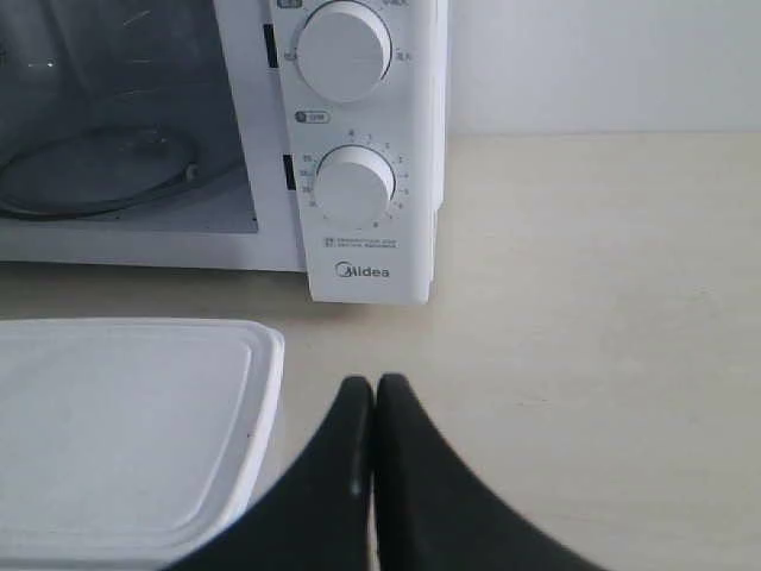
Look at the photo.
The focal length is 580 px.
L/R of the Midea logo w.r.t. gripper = left
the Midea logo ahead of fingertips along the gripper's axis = 25.2 cm
